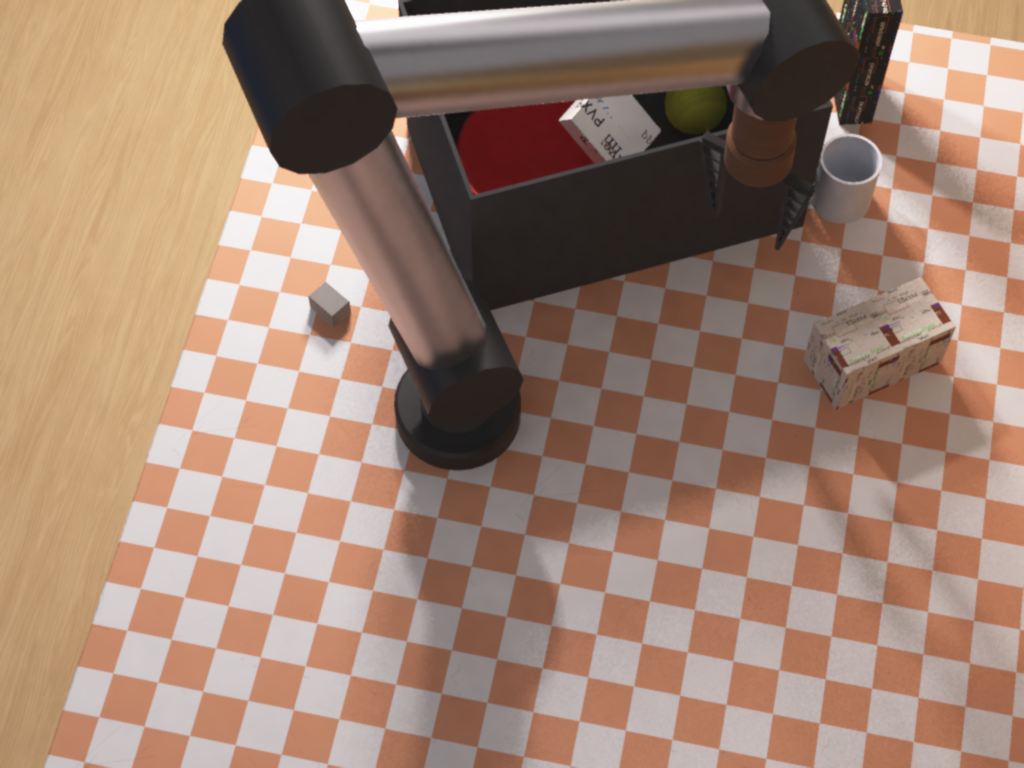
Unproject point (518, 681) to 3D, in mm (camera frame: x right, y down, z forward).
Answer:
(6, 289, 1846)

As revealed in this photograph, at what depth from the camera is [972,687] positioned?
1845 mm

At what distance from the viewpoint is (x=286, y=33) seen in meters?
1.38

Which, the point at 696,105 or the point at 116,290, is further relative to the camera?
the point at 116,290

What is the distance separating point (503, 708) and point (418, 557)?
17.9cm

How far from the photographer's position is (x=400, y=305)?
66.48 inches

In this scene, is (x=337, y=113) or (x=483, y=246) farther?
(x=483, y=246)

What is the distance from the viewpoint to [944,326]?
1950mm

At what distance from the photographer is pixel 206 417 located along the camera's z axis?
78.05 inches

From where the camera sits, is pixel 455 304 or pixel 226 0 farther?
pixel 226 0

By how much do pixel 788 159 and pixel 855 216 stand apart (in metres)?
0.36

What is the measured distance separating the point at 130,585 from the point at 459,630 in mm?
331

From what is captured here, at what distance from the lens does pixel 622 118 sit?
203.3 cm

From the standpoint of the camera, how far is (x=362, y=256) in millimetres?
1613

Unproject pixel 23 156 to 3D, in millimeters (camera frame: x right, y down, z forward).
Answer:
(-771, -359, 3003)

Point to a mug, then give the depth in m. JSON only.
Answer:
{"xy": [846, 178], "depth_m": 2.125}

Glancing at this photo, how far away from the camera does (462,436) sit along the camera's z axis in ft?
6.34

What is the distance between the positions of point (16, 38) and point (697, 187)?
1572mm
